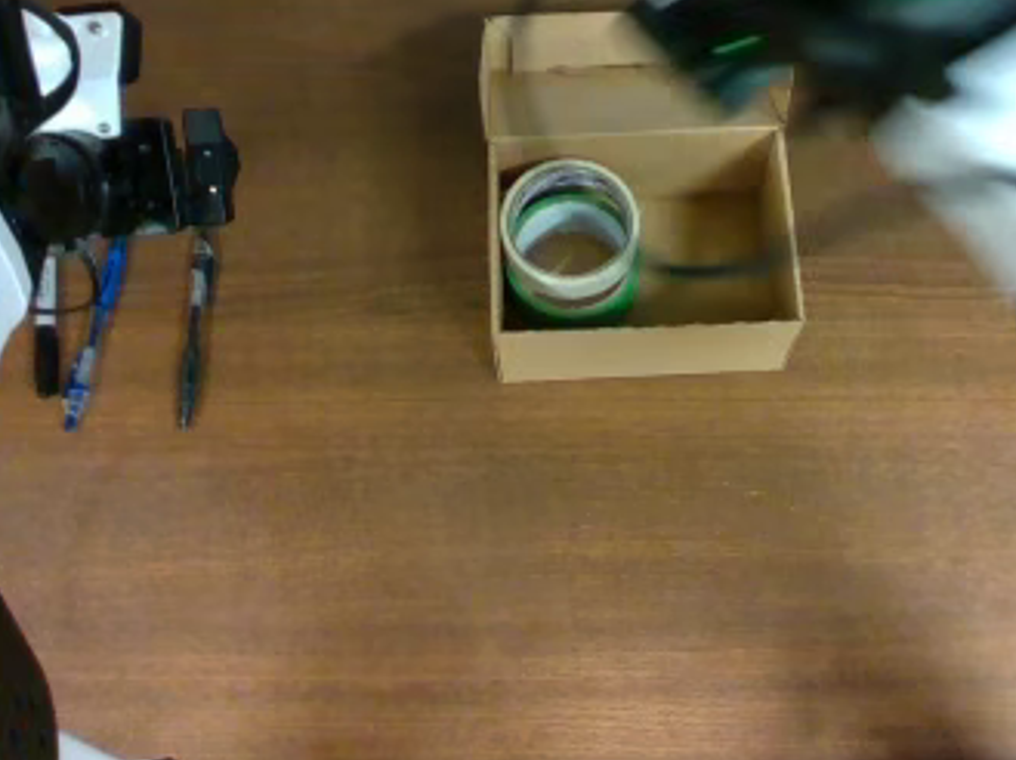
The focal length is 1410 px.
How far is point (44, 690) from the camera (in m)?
0.501
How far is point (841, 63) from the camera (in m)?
0.469
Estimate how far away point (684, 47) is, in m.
0.633
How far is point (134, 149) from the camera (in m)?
0.778
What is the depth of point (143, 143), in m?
0.777
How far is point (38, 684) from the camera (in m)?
0.496
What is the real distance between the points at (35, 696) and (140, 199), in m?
0.348
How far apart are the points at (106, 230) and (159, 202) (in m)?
0.033
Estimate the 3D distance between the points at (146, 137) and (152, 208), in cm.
3.9
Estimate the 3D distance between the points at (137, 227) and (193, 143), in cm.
5.7
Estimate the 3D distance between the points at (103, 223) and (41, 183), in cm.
12.5
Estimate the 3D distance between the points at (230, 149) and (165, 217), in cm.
8.6
